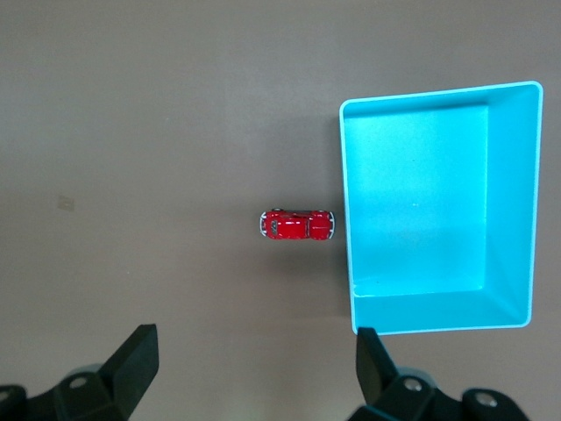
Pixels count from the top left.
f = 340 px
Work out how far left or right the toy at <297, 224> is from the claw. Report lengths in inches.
Relative to the jaws, the side-to-side position of the toy at <297, 224> is 1.4 inches right.

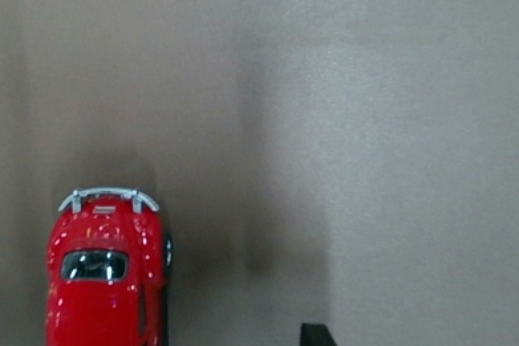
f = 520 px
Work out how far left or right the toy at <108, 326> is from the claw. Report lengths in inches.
Relative to the jaws, the side-to-side position of the toy at <108, 326> is 0.6 inches left.

